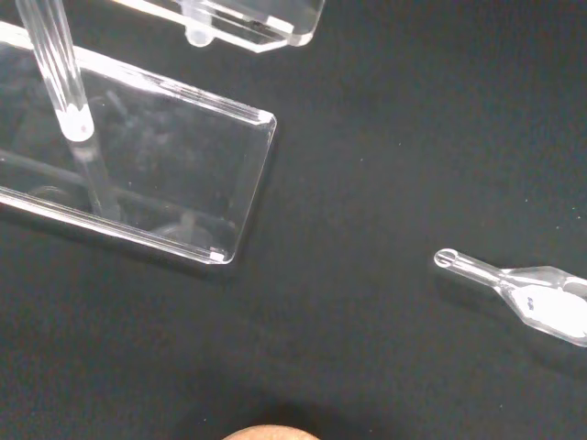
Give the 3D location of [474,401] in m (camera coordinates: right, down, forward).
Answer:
(0.095, 0.096, 0.299)

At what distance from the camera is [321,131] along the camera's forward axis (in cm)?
33.5

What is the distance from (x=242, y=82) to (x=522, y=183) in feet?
0.603

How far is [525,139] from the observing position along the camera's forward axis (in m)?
0.363

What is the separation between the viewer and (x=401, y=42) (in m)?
0.370

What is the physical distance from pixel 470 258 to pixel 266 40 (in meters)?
0.224

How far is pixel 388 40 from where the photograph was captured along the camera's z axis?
368mm

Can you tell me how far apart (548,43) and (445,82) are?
0.298 feet

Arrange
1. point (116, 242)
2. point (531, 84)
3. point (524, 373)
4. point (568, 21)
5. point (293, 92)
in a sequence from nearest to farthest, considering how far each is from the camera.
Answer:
point (116, 242), point (524, 373), point (293, 92), point (531, 84), point (568, 21)

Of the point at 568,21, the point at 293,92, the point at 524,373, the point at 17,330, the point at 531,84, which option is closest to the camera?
the point at 17,330

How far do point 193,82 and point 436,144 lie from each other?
0.499ft

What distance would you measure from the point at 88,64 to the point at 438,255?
22.6cm

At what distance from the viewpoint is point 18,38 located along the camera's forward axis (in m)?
0.314

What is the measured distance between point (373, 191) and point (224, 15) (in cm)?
20.2

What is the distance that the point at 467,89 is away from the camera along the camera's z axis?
1.205 ft

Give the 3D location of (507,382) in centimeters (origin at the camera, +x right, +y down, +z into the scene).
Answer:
(11.5, 8.8, 30.7)

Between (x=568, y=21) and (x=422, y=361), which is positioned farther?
(x=568, y=21)

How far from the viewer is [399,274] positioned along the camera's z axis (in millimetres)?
315

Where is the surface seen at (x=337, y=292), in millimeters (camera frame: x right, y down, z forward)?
(23, 39, 304)

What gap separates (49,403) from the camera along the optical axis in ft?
0.850

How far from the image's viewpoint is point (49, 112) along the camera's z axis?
30.4 cm

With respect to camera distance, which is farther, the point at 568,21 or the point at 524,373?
the point at 568,21

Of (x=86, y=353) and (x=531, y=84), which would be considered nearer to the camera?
(x=86, y=353)
